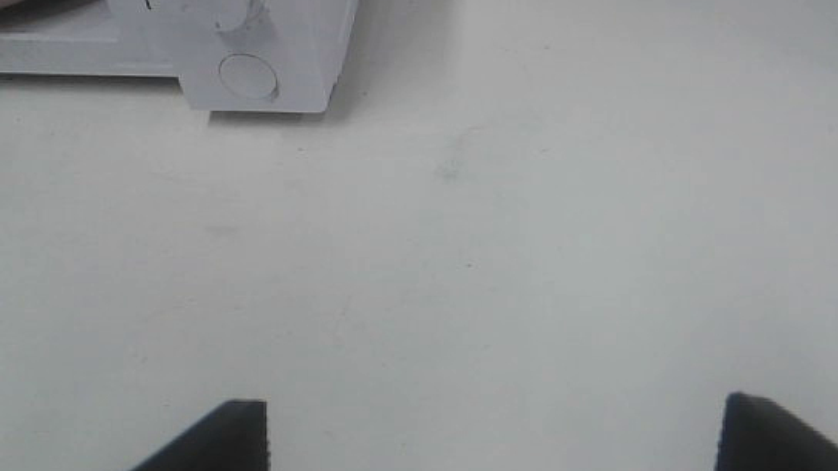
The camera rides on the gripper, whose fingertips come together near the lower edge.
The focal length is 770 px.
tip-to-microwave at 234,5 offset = 13.9 cm to the left, 4.7 cm up, 36.5 cm forward
